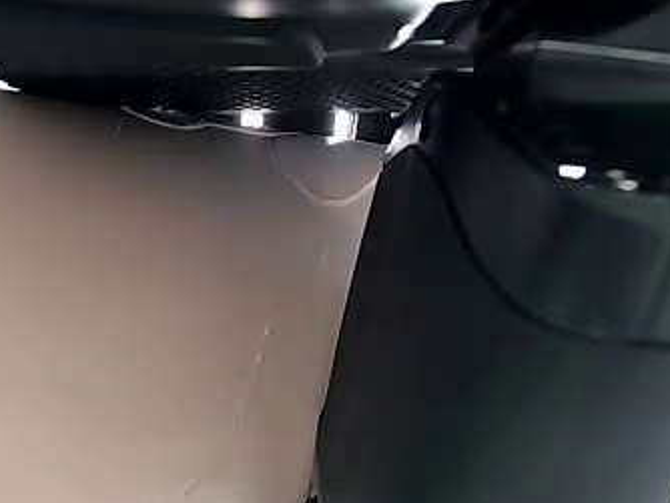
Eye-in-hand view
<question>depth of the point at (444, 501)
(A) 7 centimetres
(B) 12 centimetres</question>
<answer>(A)</answer>
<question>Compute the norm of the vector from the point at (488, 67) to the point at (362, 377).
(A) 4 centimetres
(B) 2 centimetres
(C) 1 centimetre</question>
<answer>(A)</answer>
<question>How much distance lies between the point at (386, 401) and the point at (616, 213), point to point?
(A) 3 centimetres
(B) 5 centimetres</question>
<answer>(A)</answer>
